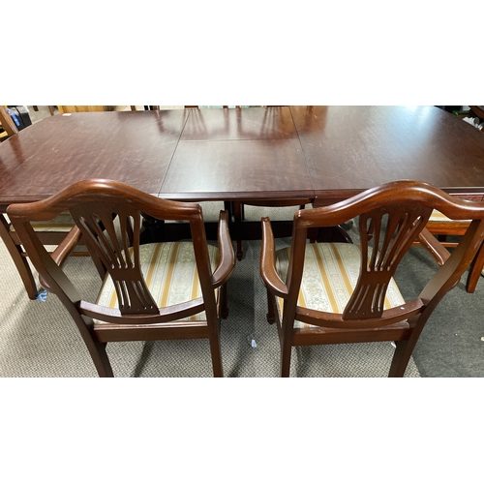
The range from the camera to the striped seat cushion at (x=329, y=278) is 1.40 metres.
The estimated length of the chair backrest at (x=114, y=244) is 0.54 metres.
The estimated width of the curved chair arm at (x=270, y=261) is 0.05 metres.
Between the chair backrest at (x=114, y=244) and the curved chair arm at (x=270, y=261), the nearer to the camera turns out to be the chair backrest.
